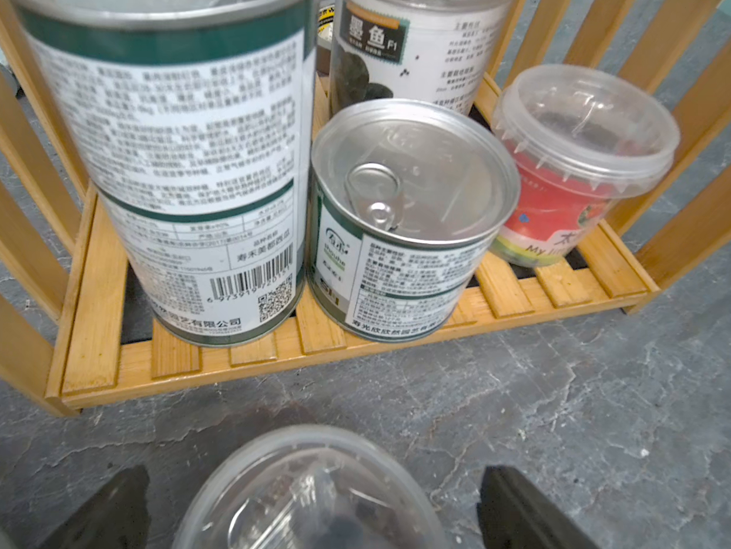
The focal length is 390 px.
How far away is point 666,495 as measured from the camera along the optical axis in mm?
184

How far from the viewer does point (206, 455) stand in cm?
15.4

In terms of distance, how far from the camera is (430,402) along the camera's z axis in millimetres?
185

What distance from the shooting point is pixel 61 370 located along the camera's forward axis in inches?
5.47

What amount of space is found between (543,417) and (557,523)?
4.81 inches

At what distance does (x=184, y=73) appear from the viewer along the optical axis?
0.073 metres

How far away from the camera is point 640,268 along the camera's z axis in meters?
0.227

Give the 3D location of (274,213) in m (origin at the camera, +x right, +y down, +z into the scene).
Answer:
(-0.028, -0.017, 0.115)

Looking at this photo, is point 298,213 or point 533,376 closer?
point 298,213

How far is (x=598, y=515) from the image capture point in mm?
174

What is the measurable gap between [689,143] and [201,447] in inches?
9.79

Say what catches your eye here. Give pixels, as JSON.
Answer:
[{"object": "small clear plastic jar", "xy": [306, 546]}]

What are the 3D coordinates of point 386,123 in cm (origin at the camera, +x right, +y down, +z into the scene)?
(0.7, -5.6, 15.7)

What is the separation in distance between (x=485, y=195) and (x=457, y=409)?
9.2cm

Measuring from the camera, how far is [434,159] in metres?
0.153

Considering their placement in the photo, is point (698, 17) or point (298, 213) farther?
point (698, 17)

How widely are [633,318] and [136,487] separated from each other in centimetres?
24.6

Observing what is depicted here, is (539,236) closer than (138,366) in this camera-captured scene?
No
